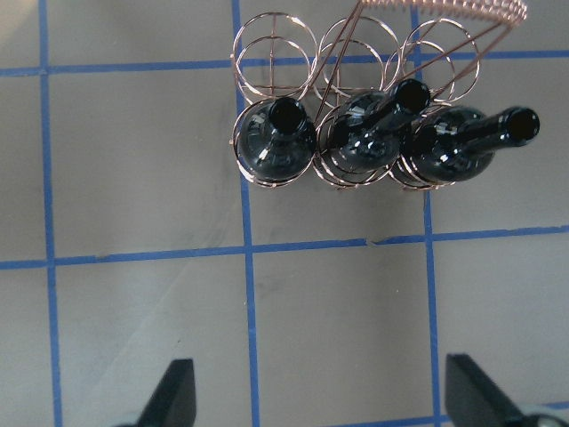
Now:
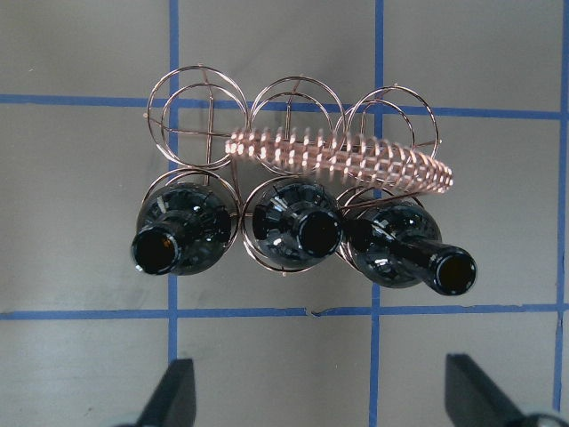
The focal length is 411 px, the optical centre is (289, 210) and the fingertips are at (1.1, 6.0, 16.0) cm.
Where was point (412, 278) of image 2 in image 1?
[475, 166]
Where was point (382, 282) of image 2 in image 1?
[446, 176]
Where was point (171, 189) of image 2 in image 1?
[262, 106]
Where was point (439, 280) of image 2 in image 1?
[511, 133]
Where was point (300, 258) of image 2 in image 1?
[375, 156]
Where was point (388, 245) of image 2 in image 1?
[452, 137]
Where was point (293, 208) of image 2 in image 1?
[370, 108]
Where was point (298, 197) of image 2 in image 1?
[370, 101]
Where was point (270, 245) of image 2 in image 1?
[352, 147]
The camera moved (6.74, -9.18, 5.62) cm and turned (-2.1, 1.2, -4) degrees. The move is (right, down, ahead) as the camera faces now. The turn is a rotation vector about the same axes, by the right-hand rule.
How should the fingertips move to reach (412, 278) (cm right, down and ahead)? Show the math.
Same point in image 1: (475, 166)
Lens distortion: small
With the camera's turn undone = (475, 166) rotated by (2.1, -1.2, 4) degrees = (469, 164)
Parallax in y = 164 - 278 = -114 px
Pixels from centre = 164 - 210 = -46 px
Depth = (focal length × move down - pixels from centre × move ahead) / parallax = (411 × (-9.18) - (-46) × 5.62) / (-114) = (-3772.98 - (-258.52)) / (-114) = -3514.46 / (-114) = 30.8 cm
Right of the camera = (x - centre x) × depth / focal length = (412 - 289) × 30.8 / 411 = 9.2 cm
Down from the camera = (y - centre y) × depth / focal length = (278 - 210) × 30.8 / 411 = 5.1 cm
From the fingertips = (right, down, depth) - fingertips = (9.2, 5.1, 30.8) - (1.1, 6.0, 16.0) = (8.1, -0.9, 14.8) cm
Would the fingertips close on that exact spot? no
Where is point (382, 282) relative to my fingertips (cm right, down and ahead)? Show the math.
Same point in image 1: (446, 176)
Lens distortion: small
With the camera's turn undone = (446, 176) rotated by (2.1, -1.2, 4) degrees = (439, 172)
Parallax in y = 172 - 282 = -110 px
Pixels from centre = 172 - 210 = -38 px
Depth = (focal length × move down - pixels from centre × move ahead) / parallax = (411 × (-9.18) - (-38) × 5.62) / (-110) = (-3772.98 - (-213.56)) / (-110) = -3559.42 / (-110) = 32.4 cm
Right of the camera = (x - centre x) × depth / focal length = (382 - 289) × 32.4 / 411 = 7.3 cm
Down from the camera = (y - centre y) × depth / focal length = (282 - 210) × 32.4 / 411 = 5.7 cm
From the fingertips = (right, down, depth) - fingertips = (7.3, 5.7, 32.4) - (1.1, 6.0, 16.0) = (6.2, -0.3, 16.4) cm
Would the fingertips close on that exact spot? no
